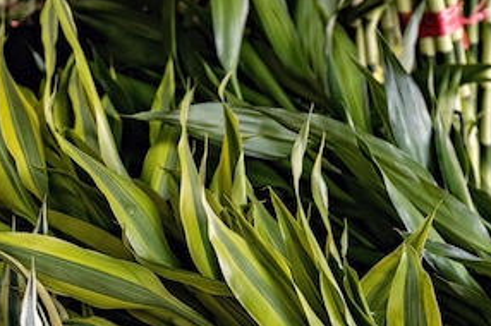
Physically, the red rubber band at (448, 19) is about 8 cm in length.
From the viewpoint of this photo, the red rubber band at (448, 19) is 144 cm away.
